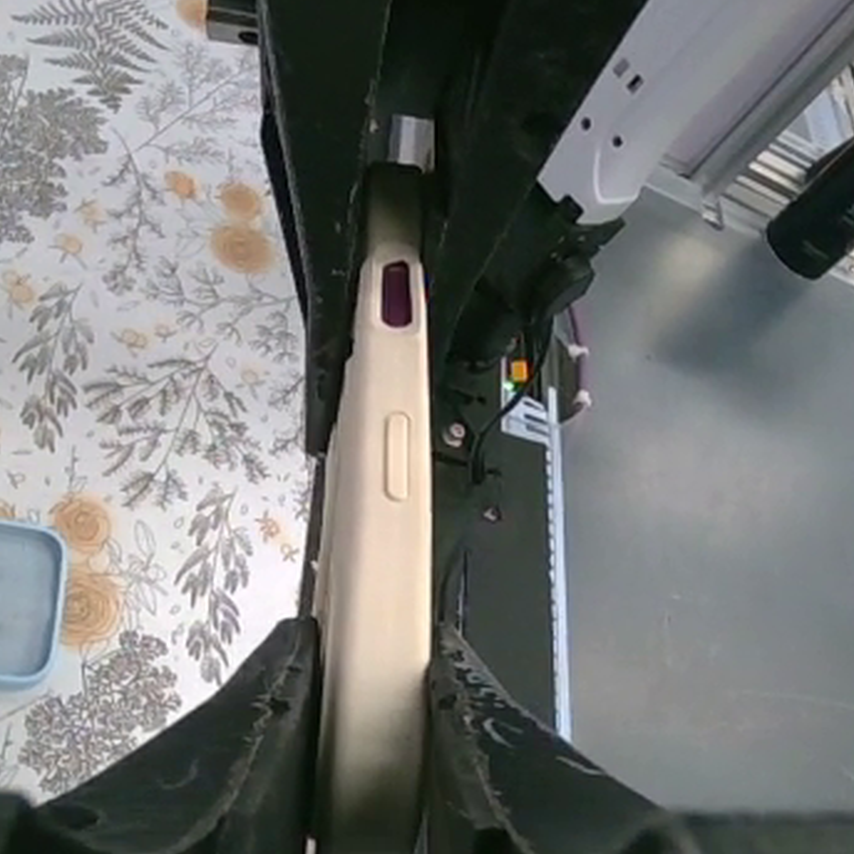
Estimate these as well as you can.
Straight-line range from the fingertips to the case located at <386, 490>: 2.5 cm.
